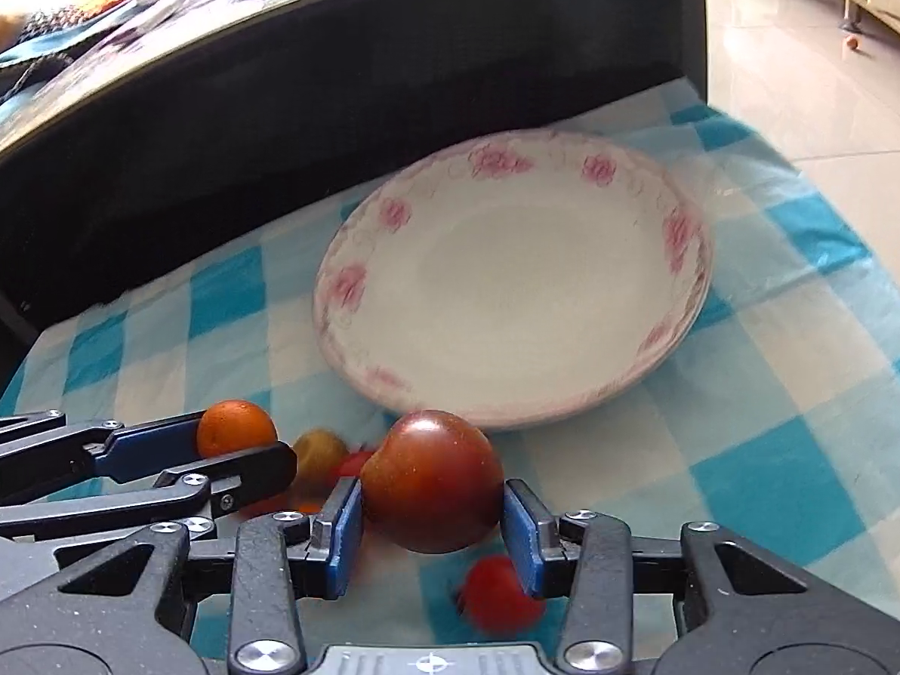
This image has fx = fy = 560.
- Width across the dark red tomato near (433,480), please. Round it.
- 3 centimetres
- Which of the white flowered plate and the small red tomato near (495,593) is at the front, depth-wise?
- the small red tomato
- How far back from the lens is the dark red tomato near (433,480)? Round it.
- 13 centimetres
